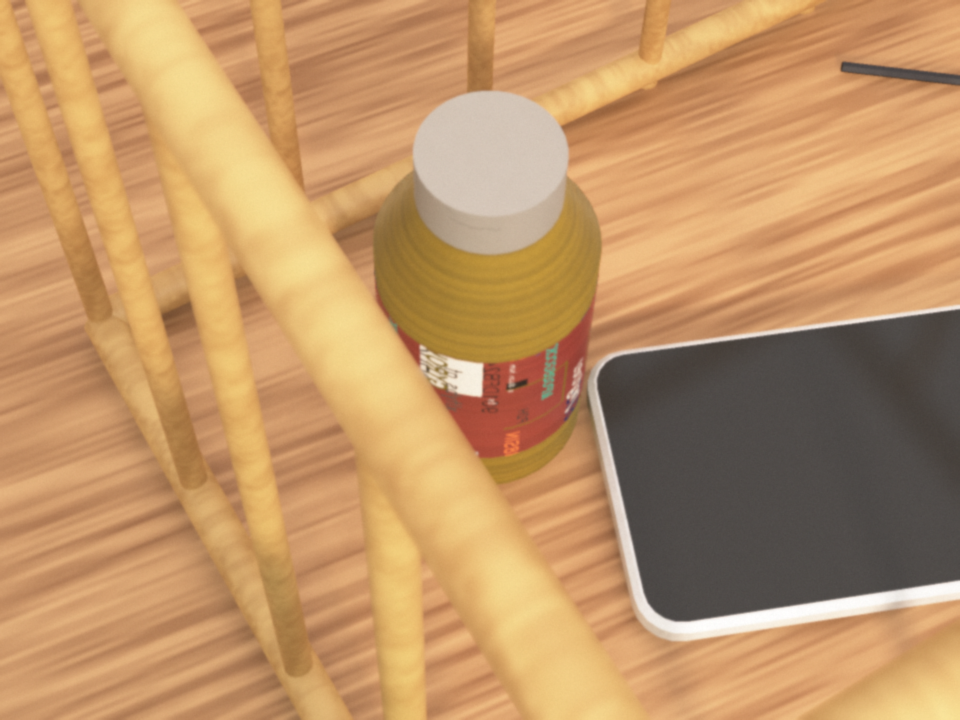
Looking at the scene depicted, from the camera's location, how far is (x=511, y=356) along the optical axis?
0.344 meters

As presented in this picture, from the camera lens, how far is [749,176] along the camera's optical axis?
44.2 cm

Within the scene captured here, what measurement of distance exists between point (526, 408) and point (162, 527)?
92 millimetres

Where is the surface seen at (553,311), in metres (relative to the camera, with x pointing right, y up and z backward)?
(0.015, 0.010, -0.338)

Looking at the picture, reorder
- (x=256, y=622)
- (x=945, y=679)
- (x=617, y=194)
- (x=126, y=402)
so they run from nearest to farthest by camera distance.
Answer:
(x=945, y=679), (x=256, y=622), (x=126, y=402), (x=617, y=194)

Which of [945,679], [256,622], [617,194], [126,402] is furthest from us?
[617,194]

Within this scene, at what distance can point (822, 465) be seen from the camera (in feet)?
1.284

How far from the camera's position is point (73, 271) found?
38.5cm

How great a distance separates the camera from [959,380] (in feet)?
1.323

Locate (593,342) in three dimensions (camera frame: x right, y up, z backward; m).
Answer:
(0.028, 0.004, -0.416)

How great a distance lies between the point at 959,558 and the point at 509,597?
255mm

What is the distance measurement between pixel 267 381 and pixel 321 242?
0.800ft

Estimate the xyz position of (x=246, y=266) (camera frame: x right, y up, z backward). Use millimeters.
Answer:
(-24, 10, -171)

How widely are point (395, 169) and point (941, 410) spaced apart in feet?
0.485

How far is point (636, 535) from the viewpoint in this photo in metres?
0.382

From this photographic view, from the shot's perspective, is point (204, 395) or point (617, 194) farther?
point (617, 194)

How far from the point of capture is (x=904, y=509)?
15.20 inches

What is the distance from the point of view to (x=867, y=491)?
1.274 feet

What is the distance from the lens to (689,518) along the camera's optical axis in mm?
384

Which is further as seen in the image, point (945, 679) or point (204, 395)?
point (204, 395)

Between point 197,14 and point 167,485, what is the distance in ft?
0.476
